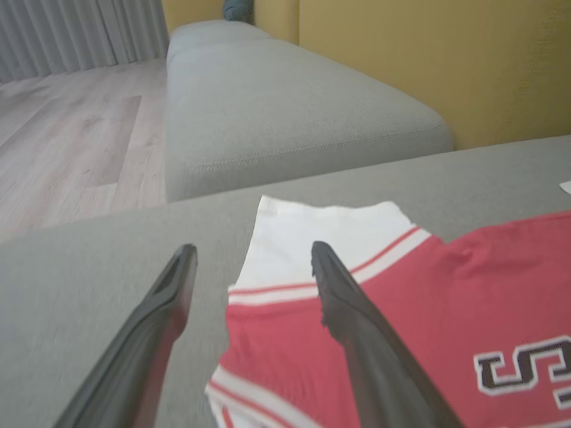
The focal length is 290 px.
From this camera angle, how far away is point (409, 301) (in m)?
0.200

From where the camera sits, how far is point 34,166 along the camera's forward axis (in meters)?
1.180

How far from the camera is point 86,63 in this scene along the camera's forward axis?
280.6 centimetres

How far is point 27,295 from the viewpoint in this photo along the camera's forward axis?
0.717ft

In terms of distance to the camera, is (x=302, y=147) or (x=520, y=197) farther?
(x=302, y=147)

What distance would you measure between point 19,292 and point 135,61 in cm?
348.4

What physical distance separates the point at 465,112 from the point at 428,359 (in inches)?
23.11

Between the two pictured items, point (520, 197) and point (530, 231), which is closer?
point (530, 231)

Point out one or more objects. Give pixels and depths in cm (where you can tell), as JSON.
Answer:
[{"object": "wooden floor", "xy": [20, 148], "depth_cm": 132.5}, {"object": "yellow backrest", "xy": [467, 60], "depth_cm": 58.7}, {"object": "white sleeve", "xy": [325, 237]}]

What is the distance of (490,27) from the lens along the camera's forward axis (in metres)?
0.532

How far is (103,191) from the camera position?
39.91 inches

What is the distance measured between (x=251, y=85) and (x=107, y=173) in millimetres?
783

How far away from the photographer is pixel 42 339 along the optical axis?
18.5cm

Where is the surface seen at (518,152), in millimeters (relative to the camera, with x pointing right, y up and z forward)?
(292, 77, 392)

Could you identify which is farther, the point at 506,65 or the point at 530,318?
the point at 506,65

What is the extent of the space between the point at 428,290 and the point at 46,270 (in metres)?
0.321

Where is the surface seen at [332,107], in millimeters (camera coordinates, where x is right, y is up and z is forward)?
(87, 204, 576)

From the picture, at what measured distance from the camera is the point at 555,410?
152 mm
